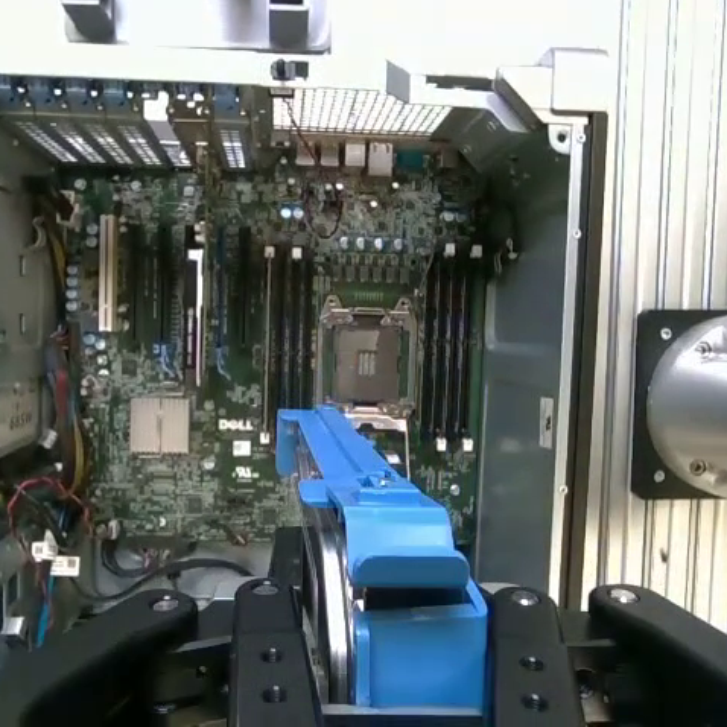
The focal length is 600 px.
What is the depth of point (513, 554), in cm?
39.2
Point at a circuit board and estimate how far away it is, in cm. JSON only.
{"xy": [233, 300], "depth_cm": 45.3}
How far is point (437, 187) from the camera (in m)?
0.457
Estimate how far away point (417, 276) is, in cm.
46.0
